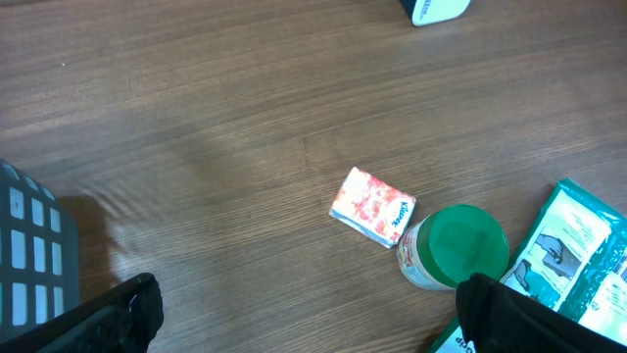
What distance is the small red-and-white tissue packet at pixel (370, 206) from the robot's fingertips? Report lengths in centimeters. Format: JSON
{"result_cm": 22.8}
